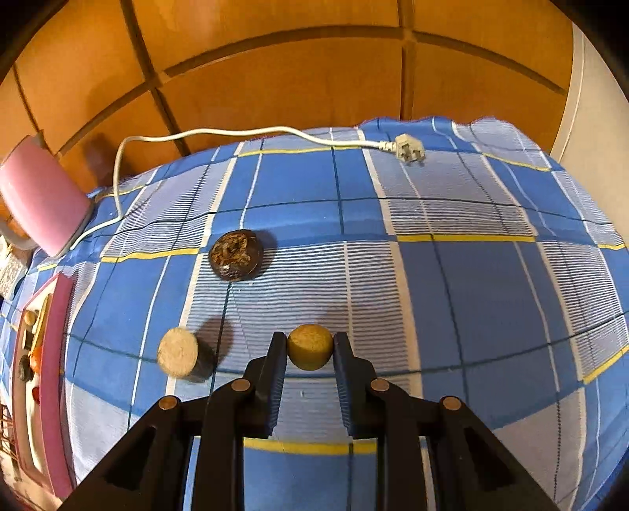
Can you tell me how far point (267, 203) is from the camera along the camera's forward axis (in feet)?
0.762

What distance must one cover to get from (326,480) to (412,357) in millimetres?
95

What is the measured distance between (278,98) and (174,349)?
34.7 cm

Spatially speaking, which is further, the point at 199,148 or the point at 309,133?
the point at 199,148

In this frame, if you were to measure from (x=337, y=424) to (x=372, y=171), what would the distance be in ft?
0.792

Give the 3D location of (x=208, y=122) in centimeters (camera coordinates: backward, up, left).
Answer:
(-31.0, 24.7, 16.4)

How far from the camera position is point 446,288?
160mm

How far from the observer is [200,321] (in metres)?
0.173

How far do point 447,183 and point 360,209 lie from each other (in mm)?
113

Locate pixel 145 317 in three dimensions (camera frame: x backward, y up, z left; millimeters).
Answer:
(-179, -39, 148)

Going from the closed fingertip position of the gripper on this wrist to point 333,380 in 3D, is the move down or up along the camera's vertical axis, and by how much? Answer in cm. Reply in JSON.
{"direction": "down", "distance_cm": 2.9}

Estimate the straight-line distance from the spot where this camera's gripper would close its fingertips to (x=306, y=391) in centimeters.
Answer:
3.7

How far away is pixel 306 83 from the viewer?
0.267 m

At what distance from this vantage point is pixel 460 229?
18.7 cm

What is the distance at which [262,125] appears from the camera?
1.060 feet

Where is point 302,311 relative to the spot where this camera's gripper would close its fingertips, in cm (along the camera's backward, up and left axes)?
(-3.8, 1.0, 0.6)

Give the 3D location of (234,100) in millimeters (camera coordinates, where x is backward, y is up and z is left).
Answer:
(-284, 264, 115)

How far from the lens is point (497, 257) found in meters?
0.166

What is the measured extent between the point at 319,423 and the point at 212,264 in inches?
5.56

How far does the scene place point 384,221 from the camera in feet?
0.662

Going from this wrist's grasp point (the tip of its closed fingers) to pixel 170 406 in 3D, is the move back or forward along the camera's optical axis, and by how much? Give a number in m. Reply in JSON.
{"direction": "back", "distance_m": 0.068}

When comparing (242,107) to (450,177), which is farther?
(242,107)

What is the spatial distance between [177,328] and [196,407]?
0.298 ft

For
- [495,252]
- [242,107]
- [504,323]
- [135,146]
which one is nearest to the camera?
[504,323]

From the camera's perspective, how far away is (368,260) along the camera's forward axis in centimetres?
18.3

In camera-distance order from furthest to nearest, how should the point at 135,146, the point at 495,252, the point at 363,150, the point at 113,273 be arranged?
the point at 135,146, the point at 363,150, the point at 113,273, the point at 495,252

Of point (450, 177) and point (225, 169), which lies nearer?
point (450, 177)
